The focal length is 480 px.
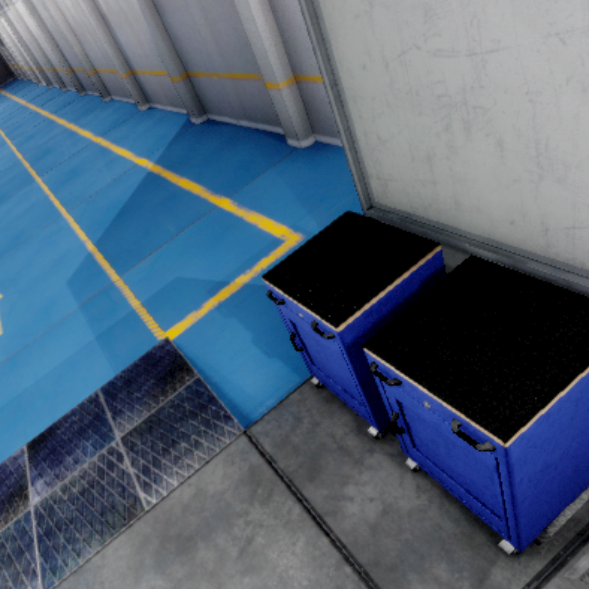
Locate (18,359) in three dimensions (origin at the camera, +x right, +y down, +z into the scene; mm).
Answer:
(-3924, 926, 6249)

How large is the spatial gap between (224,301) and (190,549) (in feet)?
9.51

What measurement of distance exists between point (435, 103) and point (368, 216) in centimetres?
117

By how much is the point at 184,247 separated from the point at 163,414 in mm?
3096

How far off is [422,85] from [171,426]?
11.0 feet

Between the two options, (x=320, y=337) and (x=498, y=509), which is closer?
(x=498, y=509)

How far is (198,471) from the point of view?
12.3 feet

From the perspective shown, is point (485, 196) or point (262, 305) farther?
point (262, 305)

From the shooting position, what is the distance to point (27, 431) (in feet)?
16.7

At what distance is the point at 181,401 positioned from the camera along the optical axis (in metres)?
4.49

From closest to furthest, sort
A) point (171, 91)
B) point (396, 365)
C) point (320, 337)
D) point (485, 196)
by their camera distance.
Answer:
point (396, 365), point (485, 196), point (320, 337), point (171, 91)

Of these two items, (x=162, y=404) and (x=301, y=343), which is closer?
(x=301, y=343)

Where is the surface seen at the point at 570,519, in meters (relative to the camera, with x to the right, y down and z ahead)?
(1.46, 1.22, 2.83)

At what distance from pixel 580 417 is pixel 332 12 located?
2.36 meters

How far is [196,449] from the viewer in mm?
3949

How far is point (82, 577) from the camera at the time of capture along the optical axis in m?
3.37

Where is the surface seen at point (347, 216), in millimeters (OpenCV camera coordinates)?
(340, -542, 3439)

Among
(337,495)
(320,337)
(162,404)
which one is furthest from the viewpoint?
(162,404)

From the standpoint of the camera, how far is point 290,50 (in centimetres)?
687

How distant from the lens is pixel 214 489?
141 inches

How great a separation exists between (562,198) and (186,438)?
323 centimetres

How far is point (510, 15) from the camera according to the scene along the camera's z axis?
2.03m

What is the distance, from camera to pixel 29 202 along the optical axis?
11.4 meters
